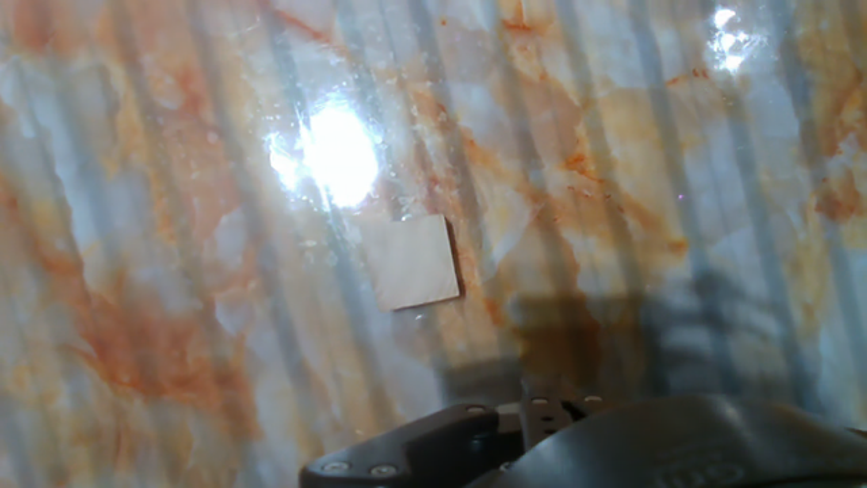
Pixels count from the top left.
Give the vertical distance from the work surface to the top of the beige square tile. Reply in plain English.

It reaches 51 mm.

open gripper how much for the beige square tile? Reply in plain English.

Maybe 48 mm.

